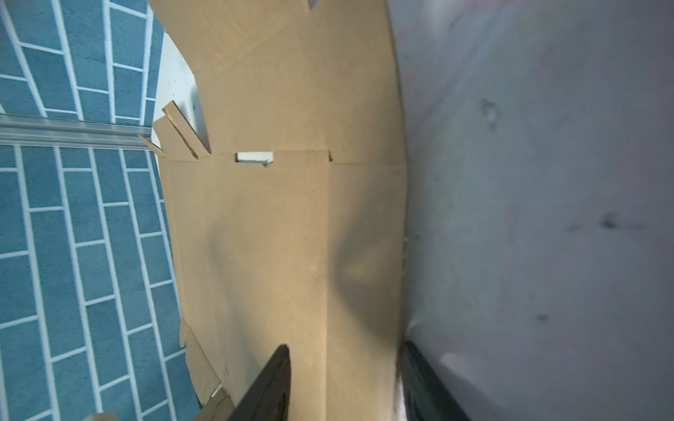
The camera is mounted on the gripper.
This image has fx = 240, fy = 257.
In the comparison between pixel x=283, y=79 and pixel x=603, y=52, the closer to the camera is pixel x=603, y=52.
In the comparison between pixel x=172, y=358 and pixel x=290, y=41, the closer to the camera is pixel x=290, y=41.
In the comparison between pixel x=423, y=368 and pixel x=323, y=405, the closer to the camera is pixel x=423, y=368.
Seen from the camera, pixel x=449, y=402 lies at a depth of 6.5 cm.
